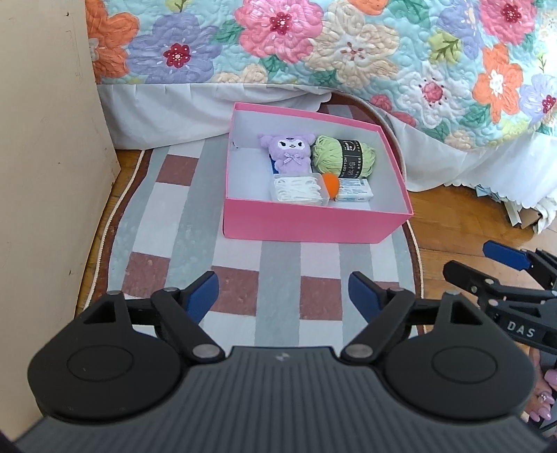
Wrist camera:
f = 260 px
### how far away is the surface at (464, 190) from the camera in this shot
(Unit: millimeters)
645 mm

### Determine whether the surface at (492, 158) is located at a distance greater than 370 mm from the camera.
Yes

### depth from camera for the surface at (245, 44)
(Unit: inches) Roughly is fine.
16 in

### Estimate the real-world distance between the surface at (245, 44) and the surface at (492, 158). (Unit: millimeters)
665 mm

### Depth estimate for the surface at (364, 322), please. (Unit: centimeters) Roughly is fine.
37 cm

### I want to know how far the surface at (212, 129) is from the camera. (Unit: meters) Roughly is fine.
0.48 m

